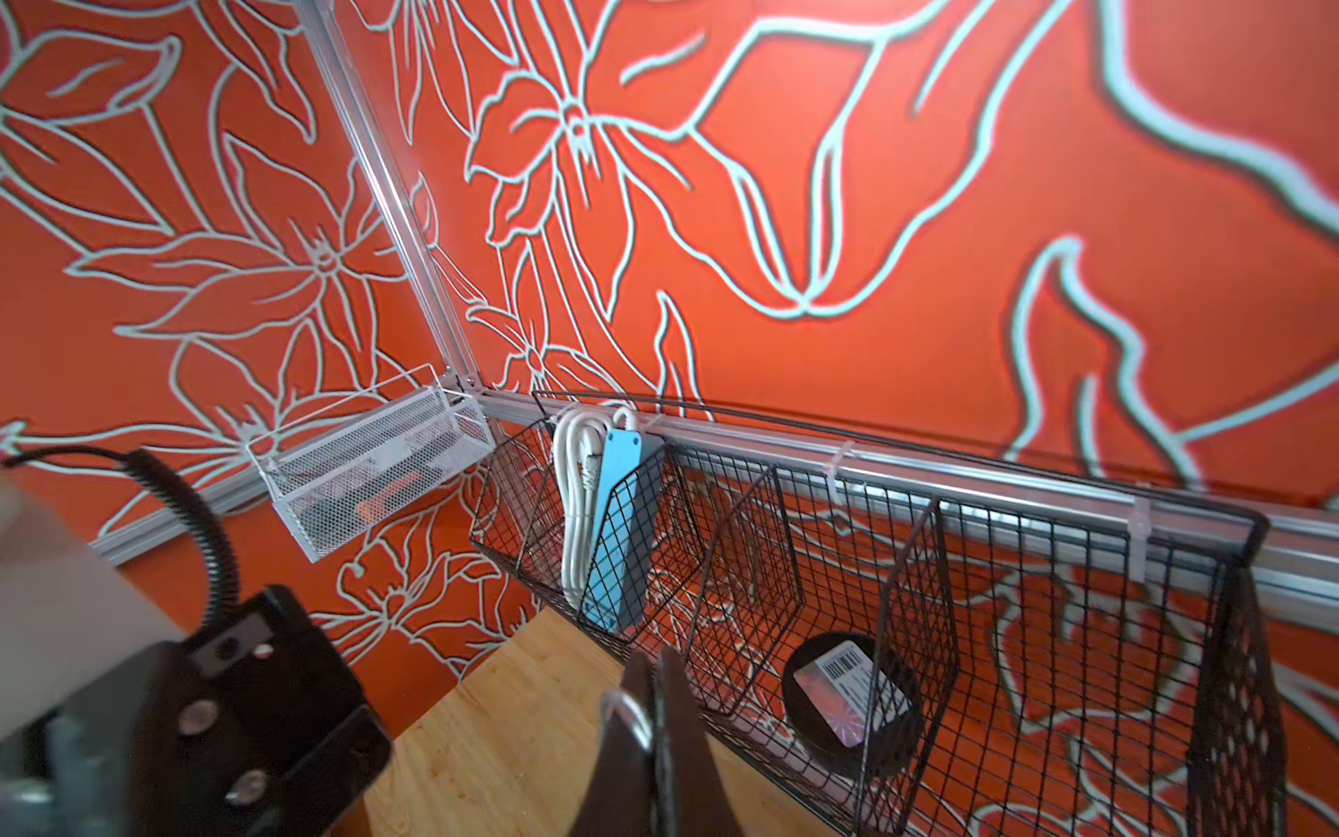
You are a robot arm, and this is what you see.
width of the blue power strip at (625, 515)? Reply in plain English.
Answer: The physical width of the blue power strip at (625, 515) comes out to 0.05 m.
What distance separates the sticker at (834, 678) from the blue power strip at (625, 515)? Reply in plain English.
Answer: The segment joining the sticker at (834, 678) and the blue power strip at (625, 515) has a length of 0.18 m.
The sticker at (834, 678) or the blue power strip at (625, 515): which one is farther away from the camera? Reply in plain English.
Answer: Depth comparison of the sticker at (834, 678) and the blue power strip at (625, 515): the farther is the blue power strip.
